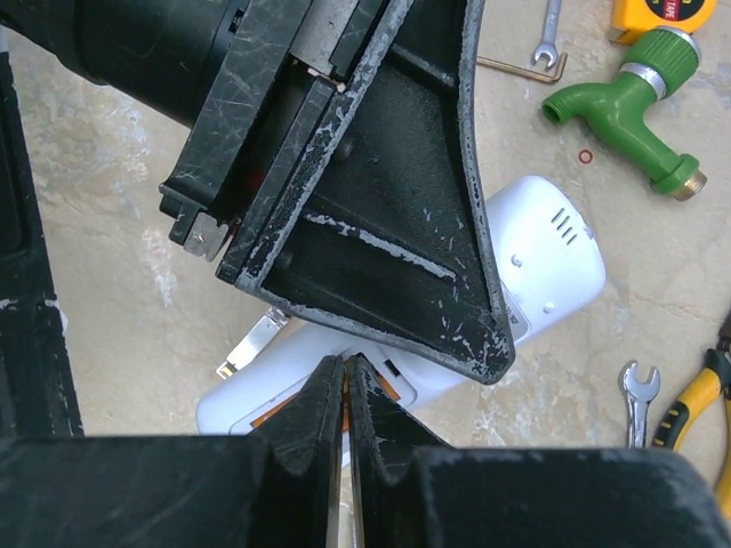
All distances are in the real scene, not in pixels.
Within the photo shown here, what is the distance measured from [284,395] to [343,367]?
0.115 feet

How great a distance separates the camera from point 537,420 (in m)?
0.312

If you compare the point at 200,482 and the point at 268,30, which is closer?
the point at 200,482

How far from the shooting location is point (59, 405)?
0.989ft

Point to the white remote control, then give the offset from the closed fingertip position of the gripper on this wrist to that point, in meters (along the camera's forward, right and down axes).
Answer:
(544, 252), offset (-0.008, 0.056, -0.034)

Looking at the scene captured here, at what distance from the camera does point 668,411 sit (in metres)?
0.310

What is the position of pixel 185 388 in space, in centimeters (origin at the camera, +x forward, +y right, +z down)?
(30.5, -11.2, 7.2)

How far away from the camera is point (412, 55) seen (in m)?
0.104

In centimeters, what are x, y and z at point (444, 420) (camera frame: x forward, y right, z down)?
(31.0, 4.9, 9.2)

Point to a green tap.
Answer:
(635,114)

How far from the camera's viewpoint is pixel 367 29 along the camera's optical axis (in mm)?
96

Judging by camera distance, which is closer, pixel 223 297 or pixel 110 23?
pixel 110 23

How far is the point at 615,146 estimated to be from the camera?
1.036 ft

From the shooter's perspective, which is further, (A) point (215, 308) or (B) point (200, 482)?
(A) point (215, 308)

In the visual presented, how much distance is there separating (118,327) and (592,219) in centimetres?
30.9

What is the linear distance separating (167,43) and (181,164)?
0.089 feet

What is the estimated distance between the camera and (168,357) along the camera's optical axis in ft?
1.003

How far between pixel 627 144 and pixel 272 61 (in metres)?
0.281

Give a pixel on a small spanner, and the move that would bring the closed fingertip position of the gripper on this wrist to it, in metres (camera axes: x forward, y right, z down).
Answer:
[637, 394], offset (0.164, 0.176, 0.047)

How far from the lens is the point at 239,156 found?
0.333ft
